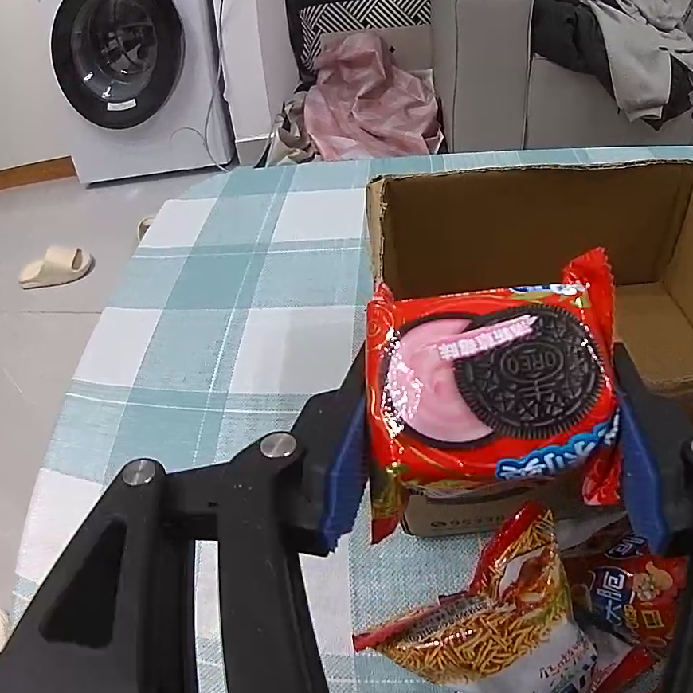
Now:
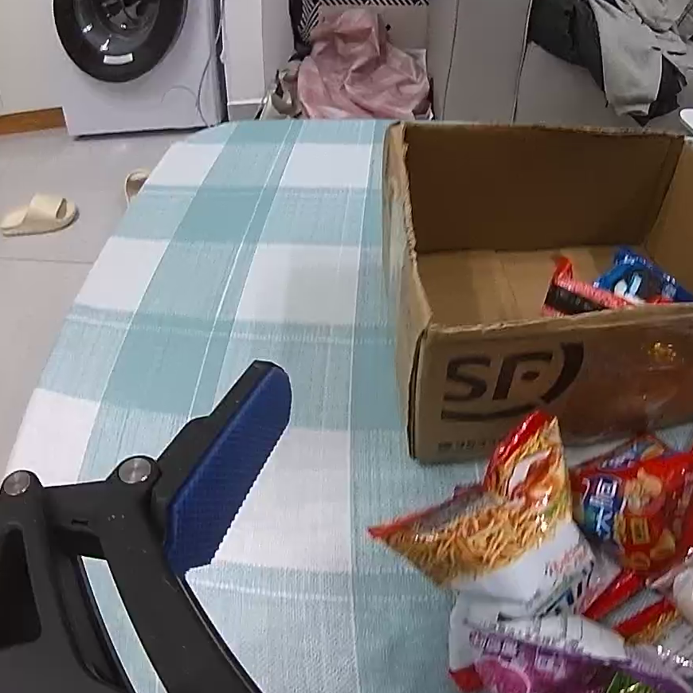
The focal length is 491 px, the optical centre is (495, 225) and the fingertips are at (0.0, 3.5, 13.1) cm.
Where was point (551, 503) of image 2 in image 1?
[544, 608]
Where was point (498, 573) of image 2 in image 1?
[490, 678]
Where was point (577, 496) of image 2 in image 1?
[580, 589]
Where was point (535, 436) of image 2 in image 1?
[528, 531]
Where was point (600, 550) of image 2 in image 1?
[610, 635]
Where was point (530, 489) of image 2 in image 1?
[521, 594]
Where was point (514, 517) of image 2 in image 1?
[504, 625]
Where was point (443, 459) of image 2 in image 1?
[442, 534]
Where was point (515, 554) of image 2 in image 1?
[507, 661]
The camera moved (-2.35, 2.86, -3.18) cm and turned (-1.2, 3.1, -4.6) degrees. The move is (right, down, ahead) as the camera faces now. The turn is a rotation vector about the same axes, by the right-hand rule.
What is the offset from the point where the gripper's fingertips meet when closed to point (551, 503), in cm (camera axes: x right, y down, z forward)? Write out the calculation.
In image 1: (544, 608)
Lens distortion: too large to triangulate
Depth by eye ≈ 18.3 cm
Right of the camera ≈ 2.4 cm
Down from the camera ≈ 11.8 cm
From the fingertips = (right, down, depth) - fingertips = (2.4, 11.8, 18.3) - (0.0, 3.5, 13.1) = (2.4, 8.3, 5.2) cm
Between the fingers? no
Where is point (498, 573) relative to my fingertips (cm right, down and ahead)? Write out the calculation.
In image 1: (490, 678)
Lens distortion: too large to triangulate
Depth by eye ≈ 16.1 cm
Right of the camera ≈ 0.1 cm
Down from the camera ≈ 14.0 cm
From the fingertips = (right, down, depth) - fingertips = (0.1, 14.0, 16.1) - (0.0, 3.5, 13.1) = (0.1, 10.5, 3.0) cm
Between the fingers? no
